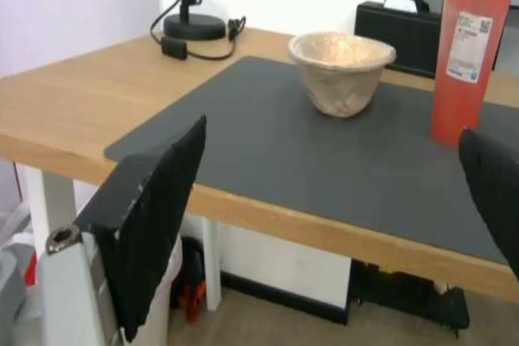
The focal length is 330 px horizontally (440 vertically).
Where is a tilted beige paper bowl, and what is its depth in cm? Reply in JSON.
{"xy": [342, 71], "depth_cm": 39.8}
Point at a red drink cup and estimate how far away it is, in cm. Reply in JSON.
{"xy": [474, 37], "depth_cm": 38.1}
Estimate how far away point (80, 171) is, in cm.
32.1
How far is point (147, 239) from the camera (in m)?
0.09
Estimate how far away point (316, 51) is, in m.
0.54
